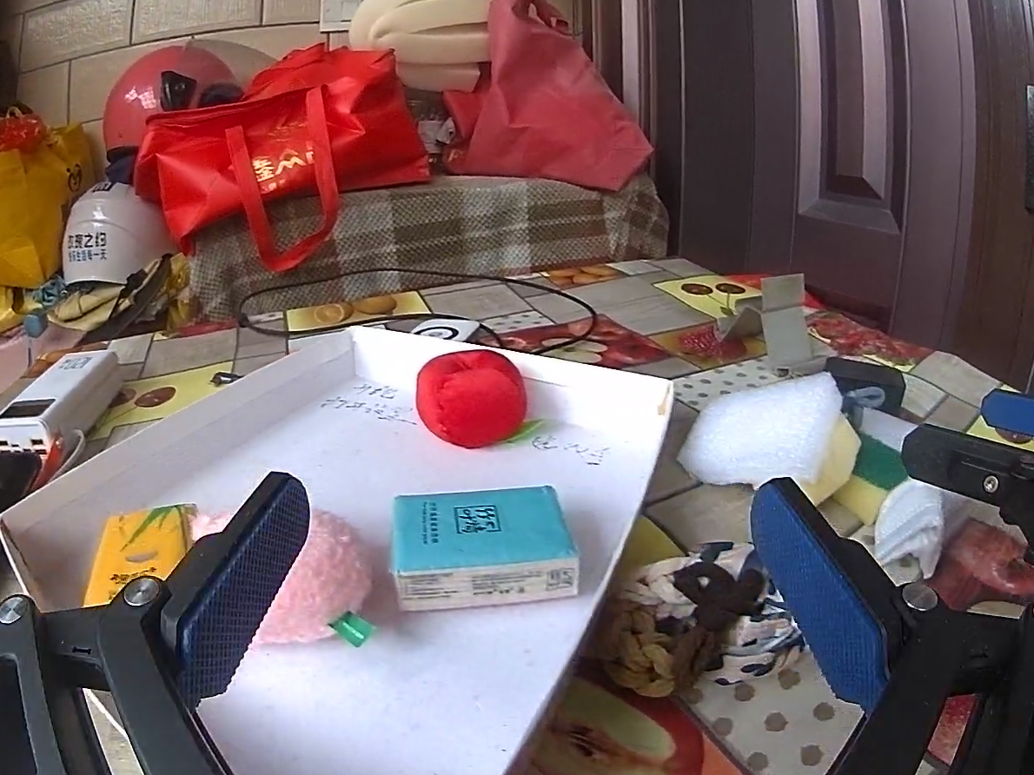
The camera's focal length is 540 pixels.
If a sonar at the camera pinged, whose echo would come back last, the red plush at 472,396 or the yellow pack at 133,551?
the red plush
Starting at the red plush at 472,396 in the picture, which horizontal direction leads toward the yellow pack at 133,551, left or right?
left
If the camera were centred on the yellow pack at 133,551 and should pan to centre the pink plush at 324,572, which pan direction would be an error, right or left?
left
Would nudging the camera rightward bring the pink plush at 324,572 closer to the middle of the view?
no
